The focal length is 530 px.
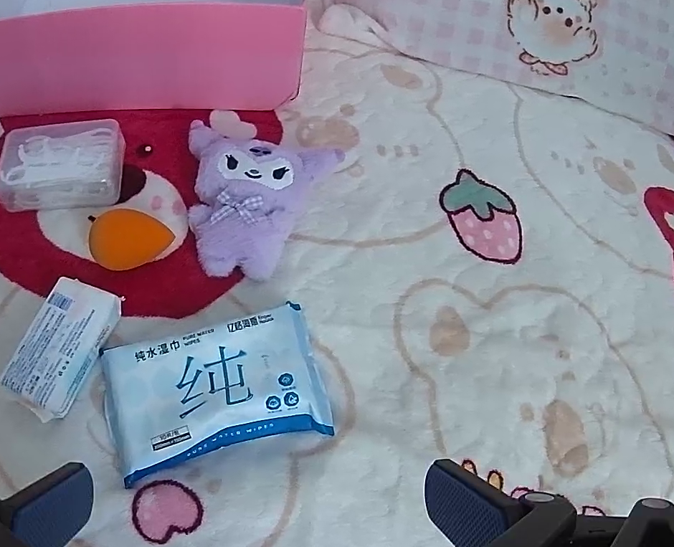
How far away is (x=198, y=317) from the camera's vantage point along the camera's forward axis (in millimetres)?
322

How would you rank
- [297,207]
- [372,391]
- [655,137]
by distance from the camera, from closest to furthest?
[372,391] → [297,207] → [655,137]

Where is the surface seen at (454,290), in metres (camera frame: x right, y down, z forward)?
(0.080, 0.010, 0.357)

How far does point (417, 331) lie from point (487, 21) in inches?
11.65

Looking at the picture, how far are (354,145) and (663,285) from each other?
0.28 metres

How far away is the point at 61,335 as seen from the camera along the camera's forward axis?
0.914 feet

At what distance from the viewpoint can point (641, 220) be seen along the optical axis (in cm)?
42.0

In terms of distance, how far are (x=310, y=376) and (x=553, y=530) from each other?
0.727 ft

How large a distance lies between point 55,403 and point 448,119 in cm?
36.4

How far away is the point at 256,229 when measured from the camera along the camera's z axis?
326 millimetres

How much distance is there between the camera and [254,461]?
0.28 m

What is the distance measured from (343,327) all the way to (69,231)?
199 millimetres

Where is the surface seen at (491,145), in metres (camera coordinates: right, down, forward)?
(0.130, -0.108, 0.426)

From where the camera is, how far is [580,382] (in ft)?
1.10

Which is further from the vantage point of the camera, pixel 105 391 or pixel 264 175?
pixel 264 175

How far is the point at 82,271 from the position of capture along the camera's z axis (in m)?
0.32

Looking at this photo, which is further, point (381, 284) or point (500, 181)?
point (500, 181)

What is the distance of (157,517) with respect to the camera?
251mm

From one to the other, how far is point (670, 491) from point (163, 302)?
14.82 inches

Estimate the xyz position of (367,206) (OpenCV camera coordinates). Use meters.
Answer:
(0.022, -0.048, 0.381)

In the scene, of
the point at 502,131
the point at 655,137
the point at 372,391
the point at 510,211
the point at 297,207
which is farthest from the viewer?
the point at 655,137

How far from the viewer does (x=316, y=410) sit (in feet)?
0.92
